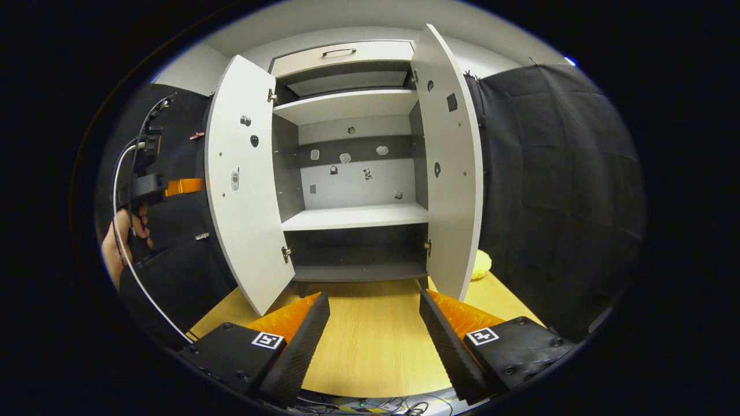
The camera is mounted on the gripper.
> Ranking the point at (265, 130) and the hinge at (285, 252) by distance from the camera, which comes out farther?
hinge at (285, 252)
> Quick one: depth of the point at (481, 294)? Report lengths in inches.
20.5
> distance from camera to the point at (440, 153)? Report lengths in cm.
36.1
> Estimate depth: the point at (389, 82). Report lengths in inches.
24.0
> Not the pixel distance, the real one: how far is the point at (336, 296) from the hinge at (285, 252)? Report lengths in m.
0.253
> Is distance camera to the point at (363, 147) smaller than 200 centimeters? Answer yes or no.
yes
